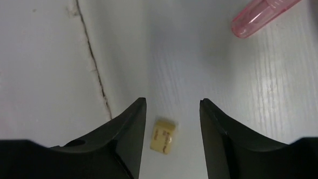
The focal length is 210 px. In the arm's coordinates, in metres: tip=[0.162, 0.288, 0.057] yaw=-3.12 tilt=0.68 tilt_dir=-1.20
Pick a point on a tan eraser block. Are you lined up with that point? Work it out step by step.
Tan eraser block: pixel (163, 135)
Spot straight below the gripper: (193, 76)
Error right in the picture ≈ -0.031 m
Error up in the picture ≈ -0.067 m
Picture right, in the arm's axes = (cos(yaw), sin(yaw)) = (cos(-3.12), sin(-3.12)) = (-1.000, -0.022)
Picture up, in the arm's axes = (-sin(yaw), cos(yaw)) = (0.022, -1.000)
Move = error right * picture right + error up * picture up = -0.031 * (-1.000, -0.022) + (-0.067) * (0.022, -1.000) = (0.030, 0.068) m
Target = tip + move = (0.162, 0.288) + (0.030, 0.068) = (0.192, 0.356) m
Length of the move = sqrt(0.030^2 + 0.068^2) = 0.074 m
Lined up (within 0.02 m)? 0.074 >= 0.02, so no
